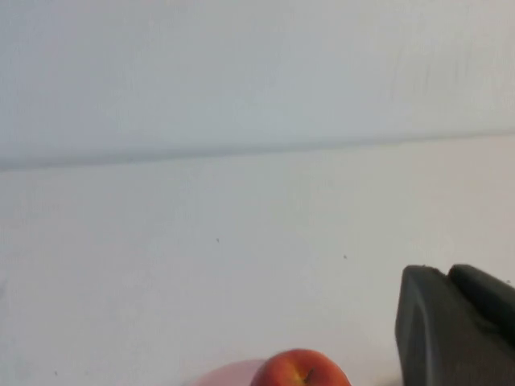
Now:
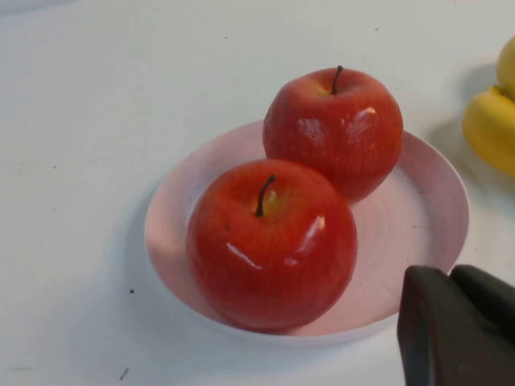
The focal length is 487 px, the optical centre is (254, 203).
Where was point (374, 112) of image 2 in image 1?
out of view
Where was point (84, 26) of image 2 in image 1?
[91, 200]
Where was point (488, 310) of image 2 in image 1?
on the gripper
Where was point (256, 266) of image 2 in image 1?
out of view
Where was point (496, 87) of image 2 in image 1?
hidden
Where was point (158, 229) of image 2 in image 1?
out of view
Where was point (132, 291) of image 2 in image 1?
out of view
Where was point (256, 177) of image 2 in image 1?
out of view
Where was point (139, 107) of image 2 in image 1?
[133, 307]
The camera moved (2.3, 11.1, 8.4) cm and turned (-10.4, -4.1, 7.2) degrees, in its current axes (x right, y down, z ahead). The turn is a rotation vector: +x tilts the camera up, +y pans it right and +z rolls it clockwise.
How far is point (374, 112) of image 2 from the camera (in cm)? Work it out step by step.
Same point in image 1: out of view, so can't triangulate
Depth by eye ≈ 25.5 cm
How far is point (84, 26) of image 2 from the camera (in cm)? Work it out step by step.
Same point in image 1: (91, 200)
Lens distortion: small
With the camera's turn undone = (91, 200) rotated by (10.4, 4.1, -7.2) degrees = (122, 130)
Shift in y = 130 - 26 = 104 px
Pixels from centre = 130 - 203 = -73 px
Depth = (focal length · move down - pixels from centre · move ahead) / shift = (487 · 11.1 - (-73) · 8.4) / 104 = (5405.7 - (-613.2)) / 104 = 6018.9 / 104 = 57.9 cm
